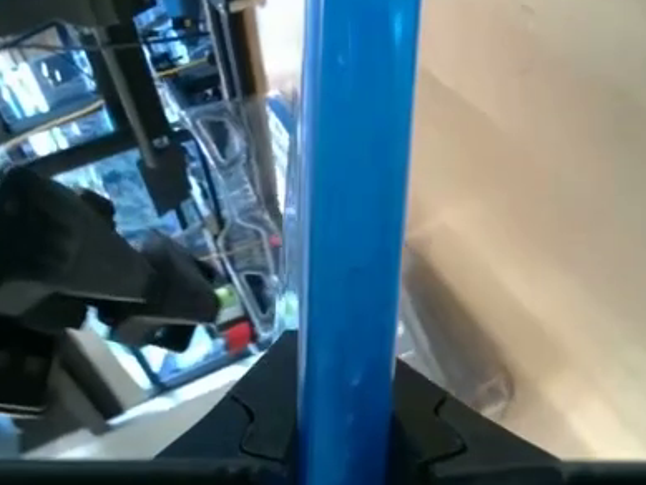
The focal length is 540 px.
(1) Where along the depth axis is the spot at [417, 381], counting from the camera (cm)?
Solution: 8.0
(2) Can you tell how far the spot at [364, 321] is from the camera (cm)?
Solution: 6.6
(3) which one is more distant the spot at [611, 103] or the spot at [337, 364]
Solution: spot at [611, 103]
(4) Am I right that the spot at [15, 479] is closer to the camera than the spot at [359, 148], or not?
Solution: Yes
